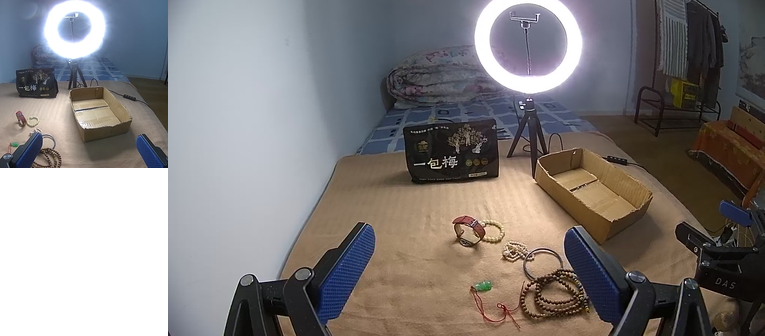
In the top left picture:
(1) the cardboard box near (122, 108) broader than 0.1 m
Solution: yes
